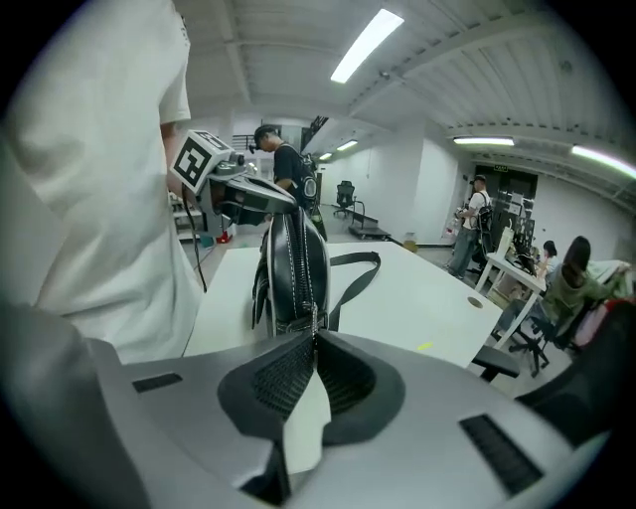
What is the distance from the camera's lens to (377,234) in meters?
3.269

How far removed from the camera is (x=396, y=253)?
0.608 m

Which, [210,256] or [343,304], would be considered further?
[210,256]

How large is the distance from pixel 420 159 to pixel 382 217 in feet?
5.340

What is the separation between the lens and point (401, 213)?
298.6 centimetres

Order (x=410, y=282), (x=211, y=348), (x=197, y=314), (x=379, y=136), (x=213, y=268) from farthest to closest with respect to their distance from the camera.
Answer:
1. (x=379, y=136)
2. (x=213, y=268)
3. (x=410, y=282)
4. (x=197, y=314)
5. (x=211, y=348)

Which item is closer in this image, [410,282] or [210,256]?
[410,282]

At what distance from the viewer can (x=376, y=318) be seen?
28.0cm

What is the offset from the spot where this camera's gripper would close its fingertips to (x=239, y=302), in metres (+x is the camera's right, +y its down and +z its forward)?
(-0.144, 0.035, 0.164)

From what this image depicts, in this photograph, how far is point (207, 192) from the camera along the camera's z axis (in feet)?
0.516

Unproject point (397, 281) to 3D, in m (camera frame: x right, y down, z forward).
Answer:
(0.235, 0.071, 0.407)

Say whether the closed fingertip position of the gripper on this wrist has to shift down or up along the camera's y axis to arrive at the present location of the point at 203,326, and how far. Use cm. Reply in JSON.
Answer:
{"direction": "down", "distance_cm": 6.3}

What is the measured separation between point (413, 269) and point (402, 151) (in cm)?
353.7

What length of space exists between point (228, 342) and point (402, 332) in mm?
305

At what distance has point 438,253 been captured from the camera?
3003 millimetres

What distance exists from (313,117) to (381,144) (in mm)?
2586

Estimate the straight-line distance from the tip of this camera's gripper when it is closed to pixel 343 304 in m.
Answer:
0.221

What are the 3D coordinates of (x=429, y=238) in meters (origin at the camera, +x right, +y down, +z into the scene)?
(2.745, -0.481, 3.137)

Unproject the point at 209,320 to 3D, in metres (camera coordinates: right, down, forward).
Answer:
(-0.188, 0.110, 0.218)

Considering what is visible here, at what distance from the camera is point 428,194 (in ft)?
8.604

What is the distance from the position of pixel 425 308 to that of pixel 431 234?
3.834 meters

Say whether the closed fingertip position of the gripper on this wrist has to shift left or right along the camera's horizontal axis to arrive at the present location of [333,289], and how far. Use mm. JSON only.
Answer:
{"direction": "right", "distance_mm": 46}

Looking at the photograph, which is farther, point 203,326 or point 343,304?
point 343,304

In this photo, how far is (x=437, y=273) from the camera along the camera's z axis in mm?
459

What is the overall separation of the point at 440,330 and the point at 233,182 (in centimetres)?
44.8

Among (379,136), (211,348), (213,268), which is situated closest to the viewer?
(211,348)

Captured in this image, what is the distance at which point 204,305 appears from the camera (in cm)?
24.8
